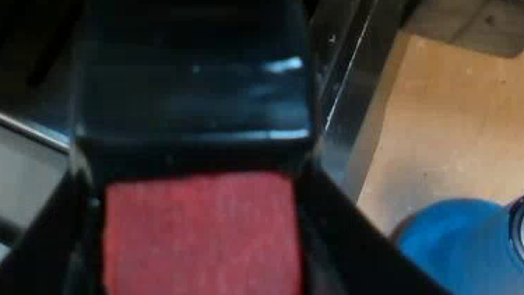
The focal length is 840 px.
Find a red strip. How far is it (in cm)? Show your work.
Pixel: (201, 249)
Edge pixels: (104, 255), (299, 255)
Size in pixels = 299 - 104 = 195 px
Actual size ~ 1.9 cm
Distance = focal length * actual size / size in pixels = 840 * 1.9 / 195 = 8.2 cm
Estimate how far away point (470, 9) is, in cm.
12.6
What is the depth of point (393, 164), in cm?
29.5
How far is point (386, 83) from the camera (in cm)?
26.3
